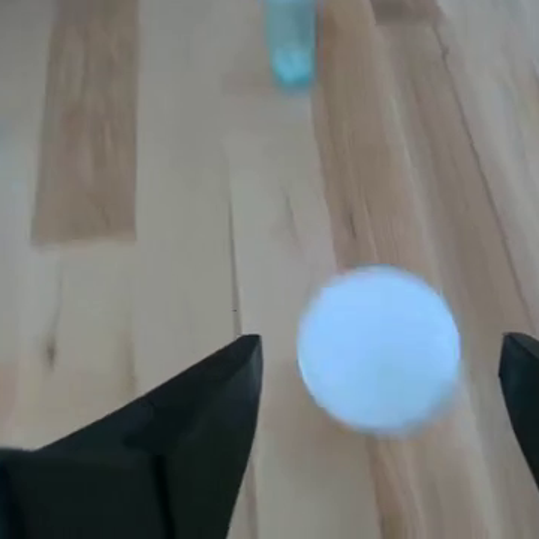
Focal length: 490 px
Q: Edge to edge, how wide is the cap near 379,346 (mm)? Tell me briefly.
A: The breadth of the cap near 379,346 is about 44 millimeters.
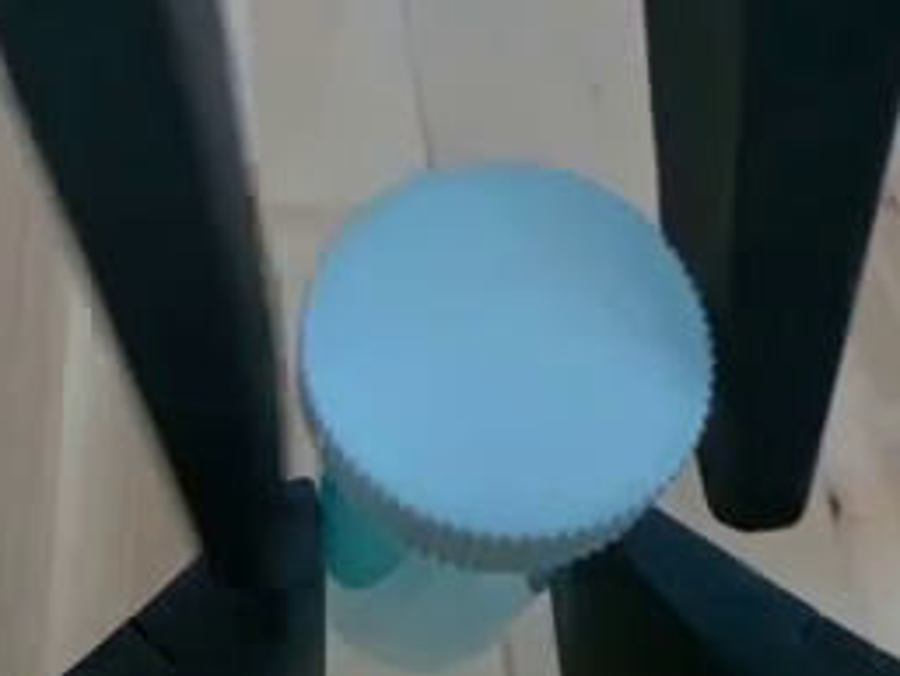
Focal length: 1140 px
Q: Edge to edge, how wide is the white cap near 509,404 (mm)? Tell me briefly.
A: The breadth of the white cap near 509,404 is about 27 millimeters.
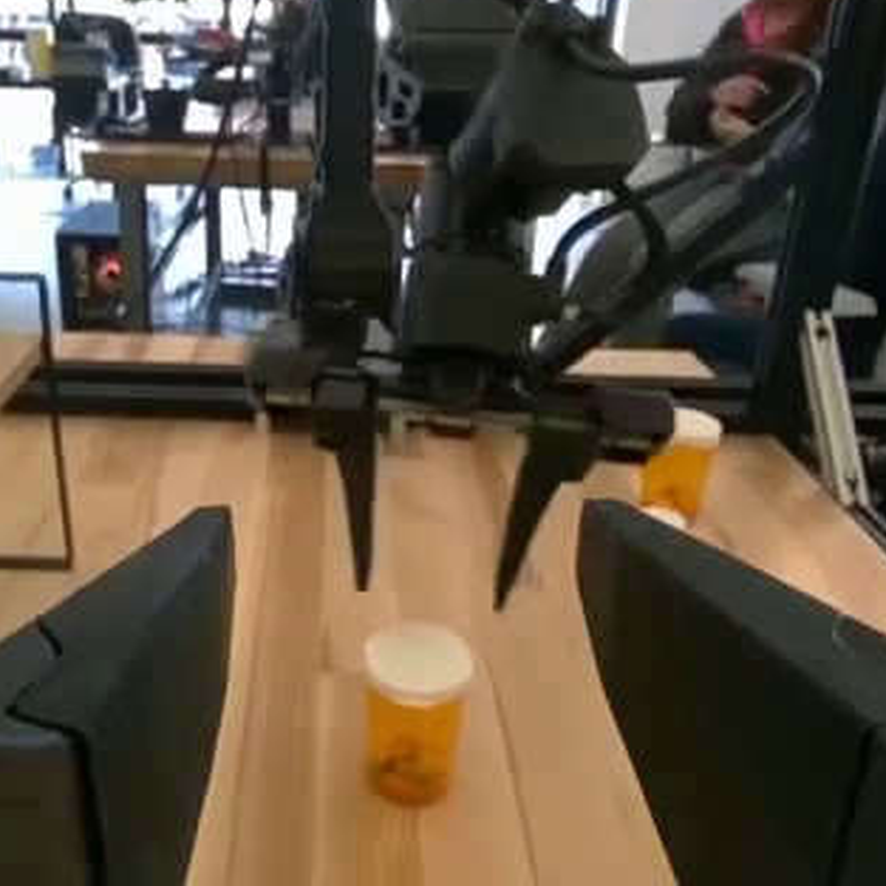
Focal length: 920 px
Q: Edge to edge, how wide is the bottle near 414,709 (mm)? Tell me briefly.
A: The breadth of the bottle near 414,709 is about 41 millimeters.
